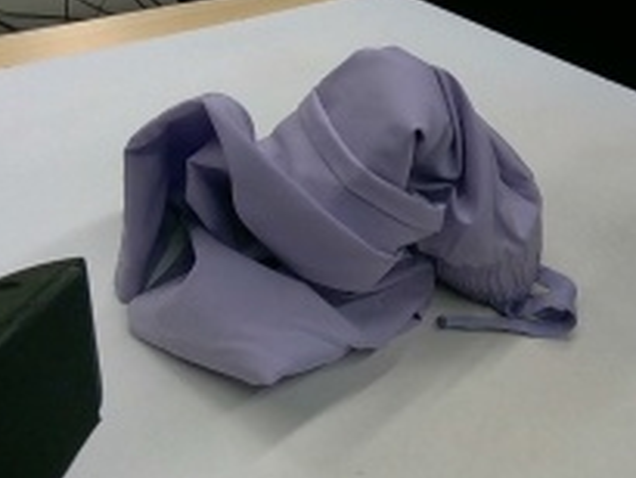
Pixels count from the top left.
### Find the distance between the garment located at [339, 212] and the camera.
24.9 cm

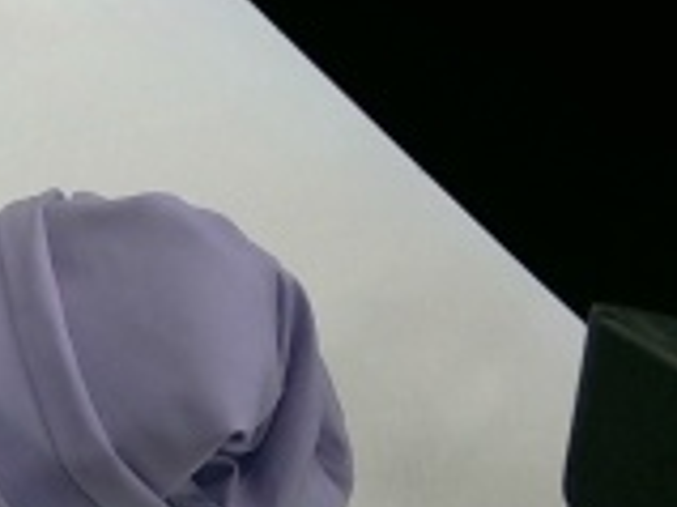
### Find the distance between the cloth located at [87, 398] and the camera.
16.8 cm

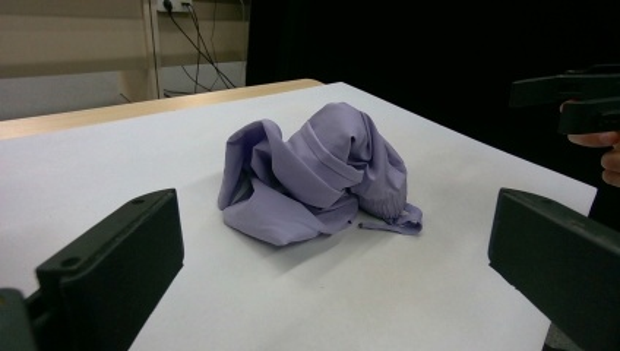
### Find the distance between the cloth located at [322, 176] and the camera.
27.0 cm

